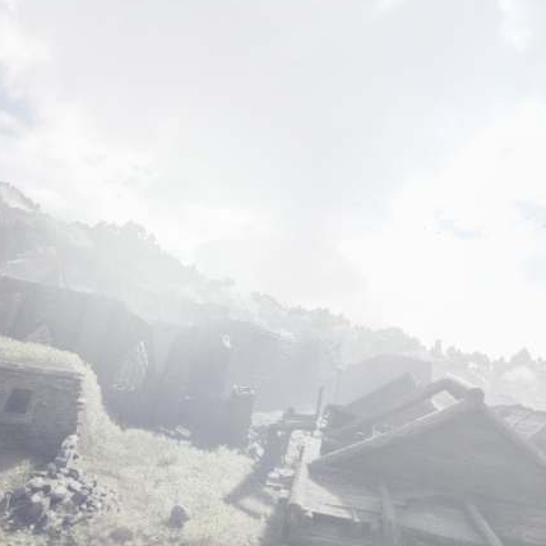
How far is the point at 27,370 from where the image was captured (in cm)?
1720

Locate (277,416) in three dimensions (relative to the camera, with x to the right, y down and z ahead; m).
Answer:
(0.91, 16.35, 49.51)

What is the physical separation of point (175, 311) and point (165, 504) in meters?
63.7

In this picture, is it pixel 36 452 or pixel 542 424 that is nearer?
pixel 36 452

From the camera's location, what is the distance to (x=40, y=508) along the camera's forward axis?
43.1 feet

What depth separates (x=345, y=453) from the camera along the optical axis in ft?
39.5

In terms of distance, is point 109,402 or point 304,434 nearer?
point 109,402

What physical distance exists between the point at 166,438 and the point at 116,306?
26.9 ft

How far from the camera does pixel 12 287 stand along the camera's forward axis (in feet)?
80.9

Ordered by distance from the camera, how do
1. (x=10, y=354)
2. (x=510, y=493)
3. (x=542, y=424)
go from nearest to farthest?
(x=510, y=493)
(x=10, y=354)
(x=542, y=424)

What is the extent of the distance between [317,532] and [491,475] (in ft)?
17.4

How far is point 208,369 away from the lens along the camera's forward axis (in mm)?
38865

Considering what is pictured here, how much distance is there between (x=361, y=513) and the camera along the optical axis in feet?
33.2

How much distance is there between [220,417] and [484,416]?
19508 mm

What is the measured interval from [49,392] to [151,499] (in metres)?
5.70

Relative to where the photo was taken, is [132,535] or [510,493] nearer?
[510,493]

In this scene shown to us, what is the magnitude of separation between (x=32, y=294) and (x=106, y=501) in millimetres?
14691

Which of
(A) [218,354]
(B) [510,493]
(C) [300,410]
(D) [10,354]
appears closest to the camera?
(B) [510,493]

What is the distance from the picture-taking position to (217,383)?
34580mm

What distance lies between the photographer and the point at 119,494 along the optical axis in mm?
15592

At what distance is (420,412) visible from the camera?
2470cm

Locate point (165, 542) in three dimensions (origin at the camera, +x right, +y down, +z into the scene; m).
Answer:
(-3.10, 8.00, 13.61)

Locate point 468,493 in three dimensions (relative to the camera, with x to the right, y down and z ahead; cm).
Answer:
(544, 597, 1141)
